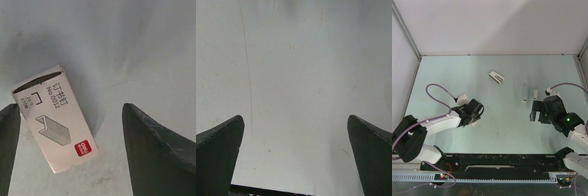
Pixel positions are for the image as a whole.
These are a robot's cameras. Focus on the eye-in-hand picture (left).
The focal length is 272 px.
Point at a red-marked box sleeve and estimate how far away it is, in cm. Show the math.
Location: (55, 118)
Edges: (35, 75), (74, 165)
Apparent span = √((74 - 35)² + (165 - 75)²) = 98 px
Real span ≈ 5.8 cm
Depth = focal length × real span / apparent span = 272 × 5.8 / 98 = 16.1 cm
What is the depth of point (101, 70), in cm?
16.3
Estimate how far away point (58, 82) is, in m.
0.147
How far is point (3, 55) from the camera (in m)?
0.151
